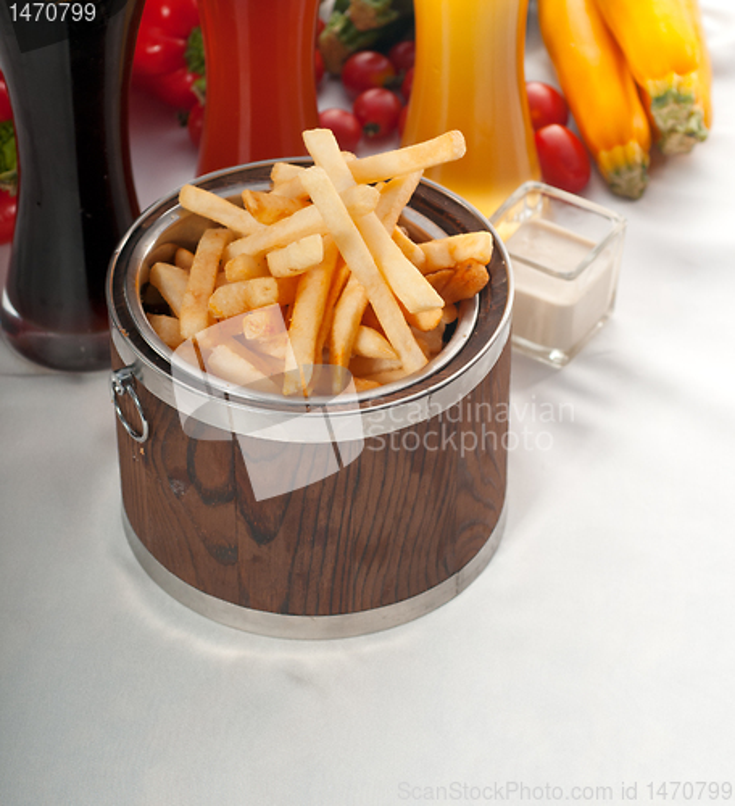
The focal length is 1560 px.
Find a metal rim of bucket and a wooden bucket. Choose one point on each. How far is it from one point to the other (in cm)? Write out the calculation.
Metal rim of bucket: at (368, 407), depth ~ 46.6 cm
Wooden bucket: at (340, 486), depth ~ 48.2 cm
Difference across the image ~ 2.6 cm
Depth difference = 48.2 - 46.6 = 1.6 cm
Total distance = sqrt(difference across the image**2 + depth difference**2) = sqrt(2.6**2 + 1.6**2) = 3.1 cm
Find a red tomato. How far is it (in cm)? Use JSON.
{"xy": [563, 158], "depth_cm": 68.8}
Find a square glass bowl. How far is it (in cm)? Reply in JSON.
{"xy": [560, 268], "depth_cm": 61.5}
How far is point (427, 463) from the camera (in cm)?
49.0
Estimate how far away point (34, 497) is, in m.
0.573
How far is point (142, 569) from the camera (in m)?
0.554
